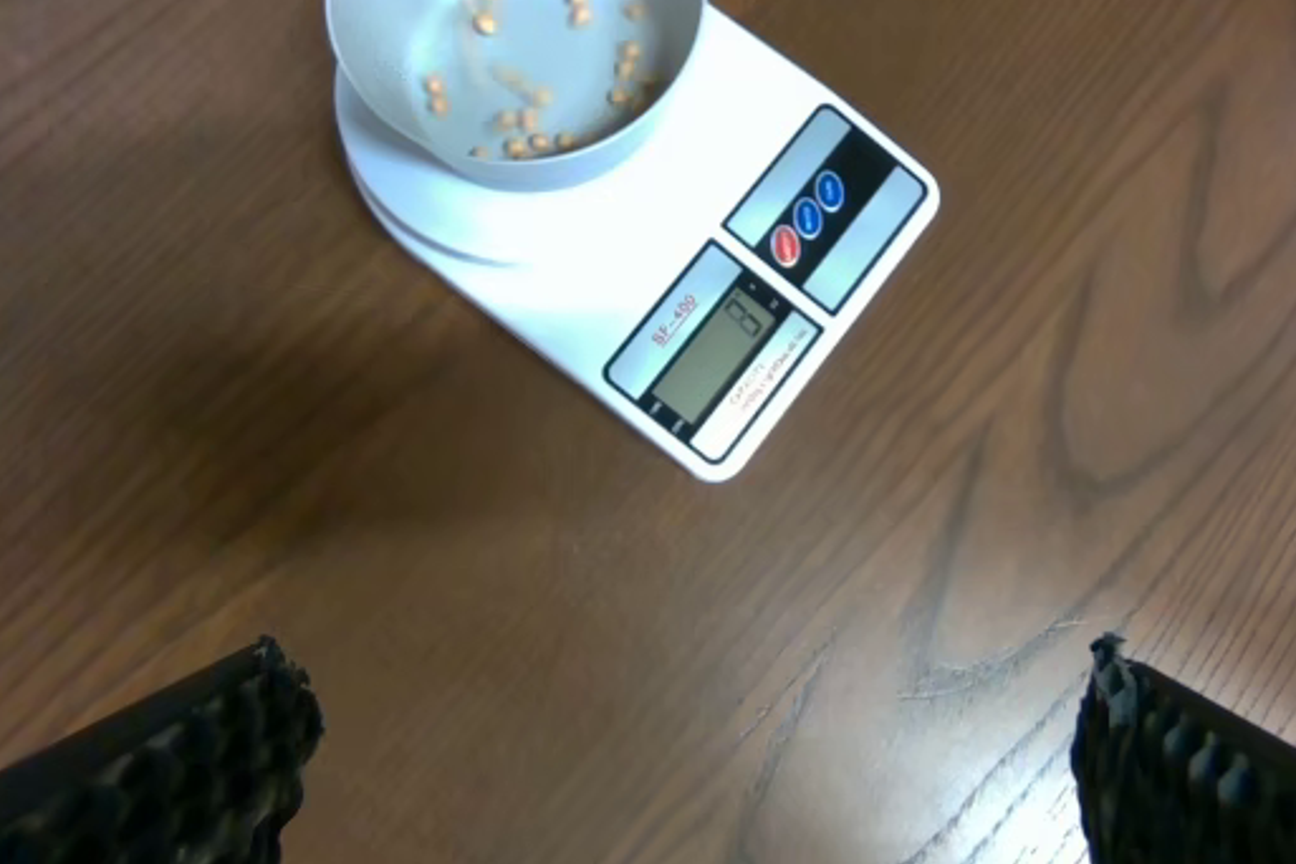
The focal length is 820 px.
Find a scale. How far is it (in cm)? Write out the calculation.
Pixel: (685, 274)
Opposite edges: (498, 323), (735, 20)
Span in the image = √((735 - 498)² + (323 - 20)²) = 385 px
Actual span ≈ 15.3 cm
Distance = focal length · actual span / span in the image = 820 · 15.3 / 385 = 32.6 cm
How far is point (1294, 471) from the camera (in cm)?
32.9
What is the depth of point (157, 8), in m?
0.34
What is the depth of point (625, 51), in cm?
29.4
